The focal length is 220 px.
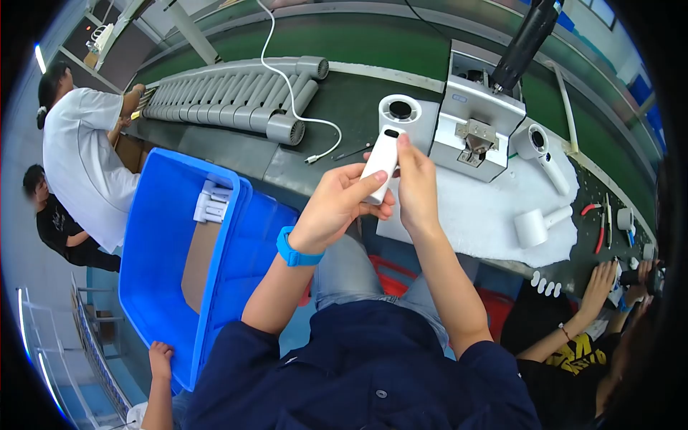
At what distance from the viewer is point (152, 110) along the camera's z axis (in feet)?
1.926

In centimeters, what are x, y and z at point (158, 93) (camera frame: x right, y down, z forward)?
(-79.7, -52.1, 64.0)

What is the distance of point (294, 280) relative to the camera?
0.263 m

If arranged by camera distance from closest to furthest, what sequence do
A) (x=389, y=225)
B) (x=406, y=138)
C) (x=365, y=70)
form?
(x=406, y=138) < (x=389, y=225) < (x=365, y=70)

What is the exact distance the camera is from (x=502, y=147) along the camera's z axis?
253 mm

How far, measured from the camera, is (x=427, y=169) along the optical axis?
9.75 inches

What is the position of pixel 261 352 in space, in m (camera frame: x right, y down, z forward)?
(-0.093, 0.177, 0.222)

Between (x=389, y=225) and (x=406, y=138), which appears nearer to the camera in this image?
(x=406, y=138)

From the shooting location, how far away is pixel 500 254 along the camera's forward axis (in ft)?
0.967

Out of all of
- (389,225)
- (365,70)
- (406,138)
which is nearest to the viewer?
(406,138)

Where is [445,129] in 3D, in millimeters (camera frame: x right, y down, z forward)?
(161, -120, 282)

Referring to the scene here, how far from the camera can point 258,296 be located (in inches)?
11.23

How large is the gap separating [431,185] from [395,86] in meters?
0.279

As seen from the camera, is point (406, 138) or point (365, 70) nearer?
point (406, 138)

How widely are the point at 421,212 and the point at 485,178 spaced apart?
0.183 metres

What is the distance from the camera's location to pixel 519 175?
1.011 feet

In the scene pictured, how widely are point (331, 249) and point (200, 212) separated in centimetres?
57.1

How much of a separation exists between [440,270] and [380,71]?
1.401ft

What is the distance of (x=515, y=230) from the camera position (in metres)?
0.291

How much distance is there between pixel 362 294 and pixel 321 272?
11.6cm

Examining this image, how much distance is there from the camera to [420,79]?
395 millimetres

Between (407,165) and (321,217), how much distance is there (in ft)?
0.379
